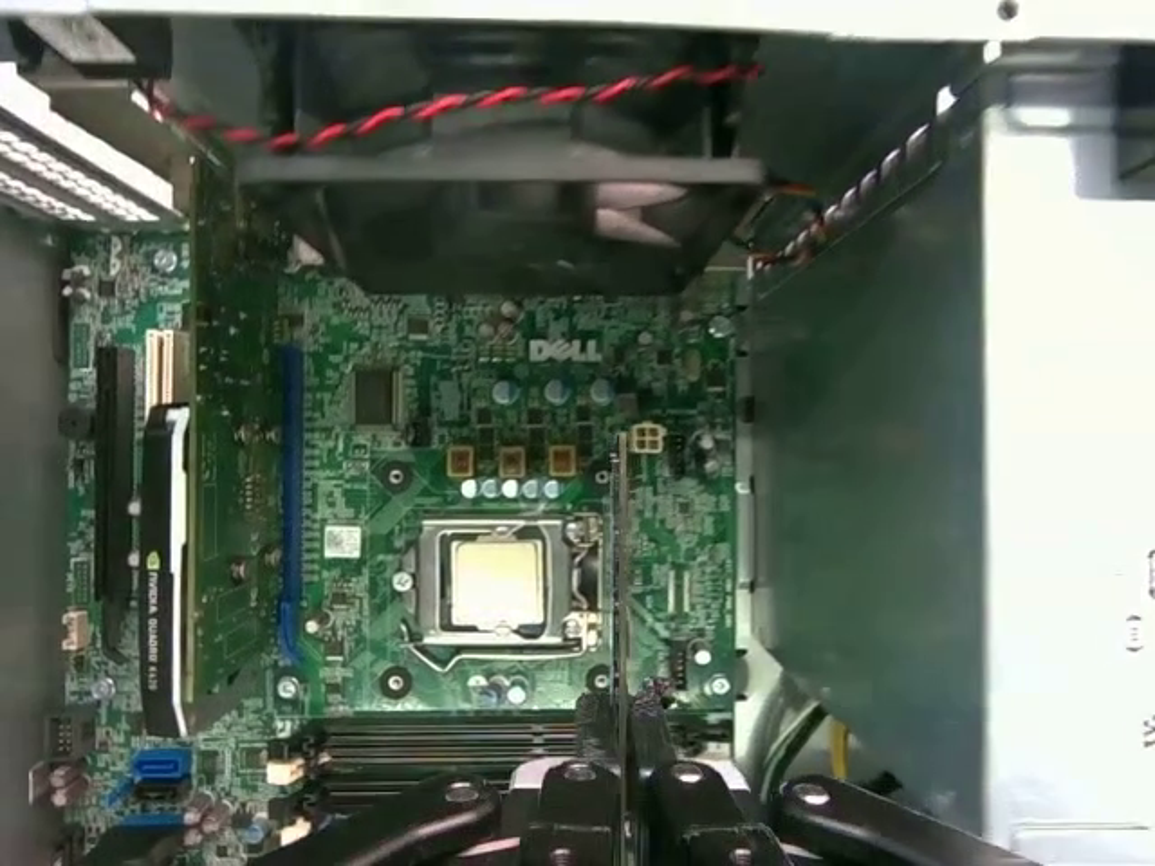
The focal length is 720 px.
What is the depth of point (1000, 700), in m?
0.124
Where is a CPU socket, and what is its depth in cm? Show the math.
Position in the image: (502, 581)
Edges: (417, 583), (596, 583)
Span in the image = 596 - 417 = 179 px
Physical span ≈ 6.4 cm
Depth = focal length × physical span / span in the image = 720 × 6.4 / 179 = 25.7 cm
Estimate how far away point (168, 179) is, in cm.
20.6
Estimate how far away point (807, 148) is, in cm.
16.3
